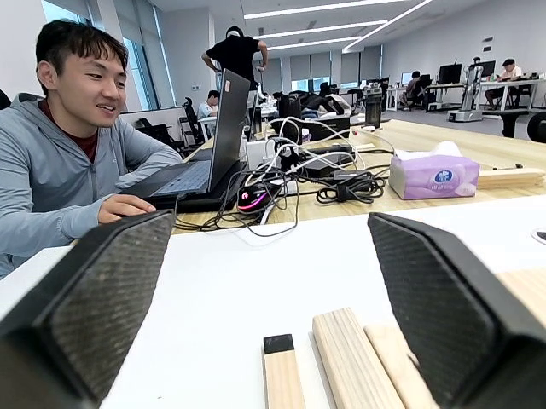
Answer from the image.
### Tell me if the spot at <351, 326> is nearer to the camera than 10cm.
no

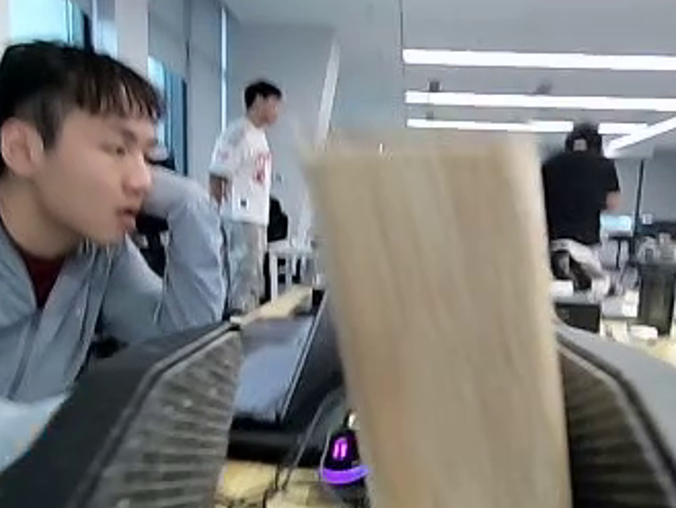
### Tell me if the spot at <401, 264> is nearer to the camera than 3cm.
no

